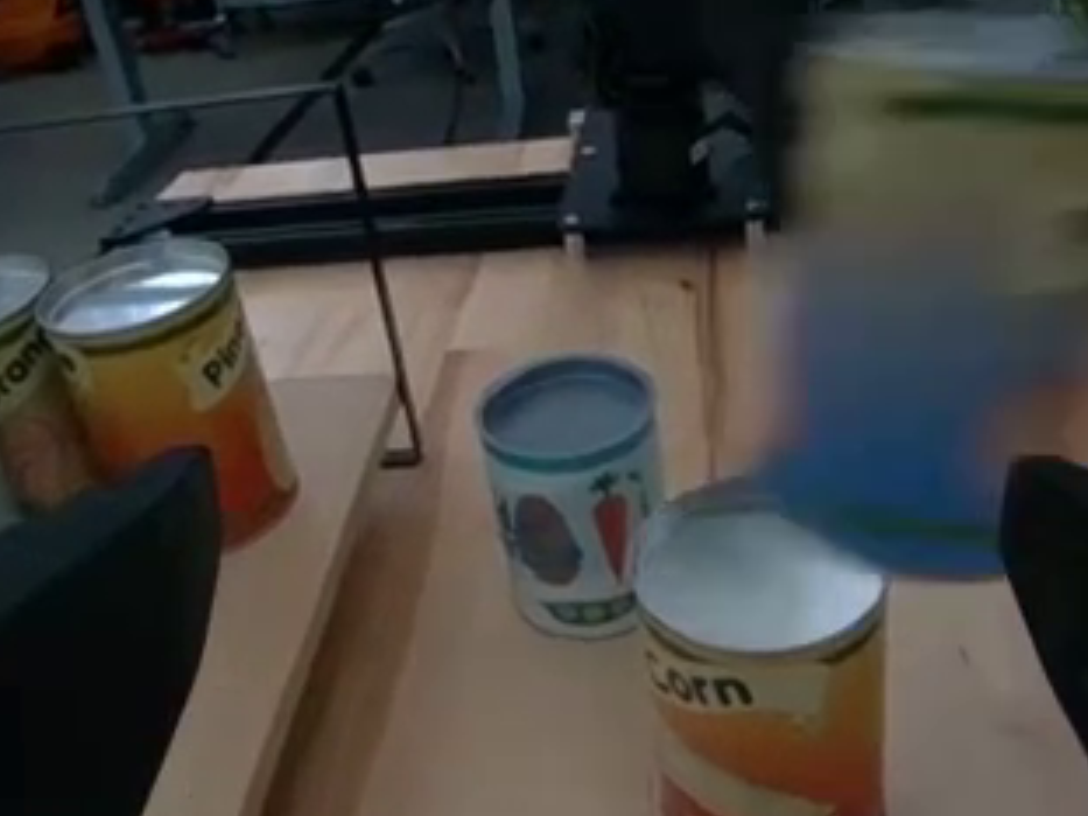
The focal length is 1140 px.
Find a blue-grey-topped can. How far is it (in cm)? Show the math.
Location: (571, 436)
Edges: (559, 359), (592, 634)
Apparent span = √((592 - 559)² + (634 - 359)²) = 277 px
Actual span ≈ 10.1 cm
Depth = focal length × actual span / apparent span = 1140 × 10.1 / 277 = 41.6 cm
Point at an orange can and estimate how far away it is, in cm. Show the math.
Location: (145, 320)
Edges: (86, 426), (260, 373)
Apparent span = √((260 - 86)² + (426 - 373)²) = 182 px
Actual span ≈ 6.2 cm
Depth = focal length × actual span / apparent span = 1140 × 6.2 / 182 = 38.8 cm
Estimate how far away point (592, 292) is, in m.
0.661
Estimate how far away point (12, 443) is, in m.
0.398
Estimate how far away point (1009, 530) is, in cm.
11.0
